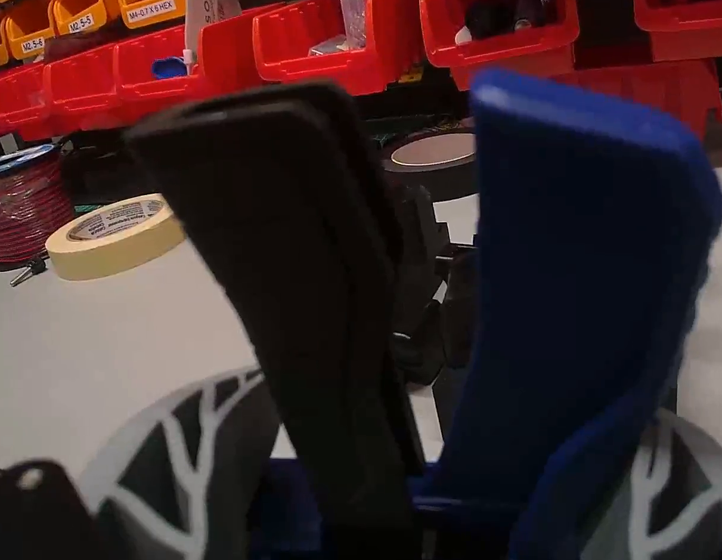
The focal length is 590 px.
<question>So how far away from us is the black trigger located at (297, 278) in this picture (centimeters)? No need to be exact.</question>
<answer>About 8cm.</answer>
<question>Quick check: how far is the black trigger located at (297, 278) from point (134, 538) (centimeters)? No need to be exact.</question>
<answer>Looks like 4cm.</answer>
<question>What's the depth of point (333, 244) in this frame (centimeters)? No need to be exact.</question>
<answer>Approximately 7cm.</answer>
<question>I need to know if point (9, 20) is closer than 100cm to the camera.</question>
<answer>Yes</answer>
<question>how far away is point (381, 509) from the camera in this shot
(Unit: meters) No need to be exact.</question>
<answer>0.10m or so.</answer>
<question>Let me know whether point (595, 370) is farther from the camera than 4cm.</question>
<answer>Yes</answer>
